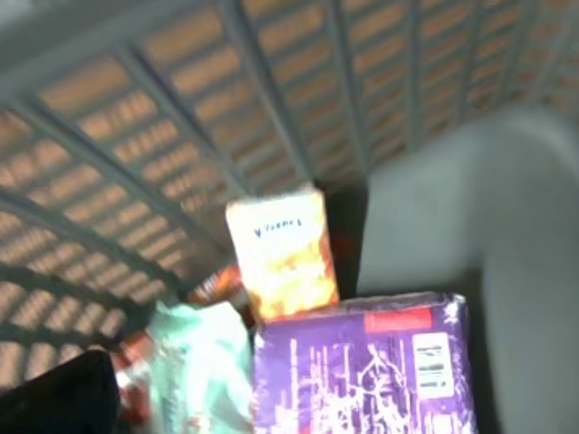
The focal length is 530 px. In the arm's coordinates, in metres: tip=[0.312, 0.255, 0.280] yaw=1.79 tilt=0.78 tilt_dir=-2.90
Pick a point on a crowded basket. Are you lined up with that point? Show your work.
Crowded basket: pixel (329, 80)
Going straight down, the gripper lands at: (370, 373)
Offset right in the picture ≈ -0.020 m
Offset up in the picture ≈ 0.128 m
Picture right, in the arm's axes = (cos(yaw), sin(yaw)) = (cos(1.79), sin(1.79)) = (-0.217, 0.976)
Picture up, in the arm's axes = (-sin(yaw), cos(yaw)) = (-0.976, -0.217)
Move = offset right × picture right + offset up × picture up = -0.020 × (-0.217, 0.976) + 0.128 × (-0.976, -0.217) = (-0.121, -0.047) m
Target = tip + move = (0.312, 0.255) + (-0.121, -0.047) = (0.191, 0.208) m
Distance to move = √((-0.121)² + (-0.047)²) = 0.130 m
Lined up (within 0.02 m)? 0.130 ≥ 0.02, so no
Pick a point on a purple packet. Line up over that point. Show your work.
Purple packet: pixel (361, 387)
Going straight down, the gripper lands at: (370, 373)
Offset right in the picture ≈ -0.005 m
Offset up in the picture ≈ -0.007 m
Picture right, in the arm's axes = (cos(yaw), sin(yaw)) = (cos(1.79), sin(1.79)) = (-0.217, 0.976)
Picture up, in the arm's axes = (-sin(yaw), cos(yaw)) = (-0.976, -0.217)
Move = offset right × picture right + offset up × picture up = -0.005 × (-0.217, 0.976) + (-0.007) × (-0.976, -0.217) = (0.008, -0.003) m
Target = tip + move = (0.312, 0.255) + (0.008, -0.003) = (0.320, 0.252) m
Distance to move = √(0.008² + (-0.003)²) = 0.009 m
Lined up to begin with (within 0.02 m)? 0.009 < 0.02, so yes
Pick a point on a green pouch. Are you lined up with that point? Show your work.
Green pouch: pixel (204, 387)
Going straight down, the gripper lands at: (370, 373)
Offset right in the picture ≈ -0.094 m
Offset up in the picture ≈ -0.009 m
Picture right, in the arm's axes = (cos(yaw), sin(yaw)) = (cos(1.79), sin(1.79)) = (-0.217, 0.976)
Picture up, in the arm's axes = (-sin(yaw), cos(yaw)) = (-0.976, -0.217)
Move = offset right × picture right + offset up × picture up = -0.094 × (-0.217, 0.976) + (-0.009) × (-0.976, -0.217) = (0.029, -0.090) m
Target = tip + move = (0.312, 0.255) + (0.029, -0.090) = (0.341, 0.165) m
Distance to move = √(0.029² + (-0.090)²) = 0.095 m
Lined up (within 0.02 m)? 0.095 ≥ 0.02, so no
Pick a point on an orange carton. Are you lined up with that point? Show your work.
Orange carton: pixel (285, 252)
Going straight down, the gripper lands at: (370, 373)
Offset right in the picture ≈ -0.051 m
Offset up in the picture ≈ 0.068 m
Picture right, in the arm's axes = (cos(yaw), sin(yaw)) = (cos(1.79), sin(1.79)) = (-0.217, 0.976)
Picture up, in the arm's axes = (-sin(yaw), cos(yaw)) = (-0.976, -0.217)
Move = offset right × picture right + offset up × picture up = -0.051 × (-0.217, 0.976) + 0.068 × (-0.976, -0.217) = (-0.055, -0.065) m
Target = tip + move = (0.312, 0.255) + (-0.055, -0.065) = (0.257, 0.190) m
Distance to move = √((-0.055)² + (-0.065)²) = 0.085 m
Lined up (within 0.02 m)? 0.085 ≥ 0.02, so no
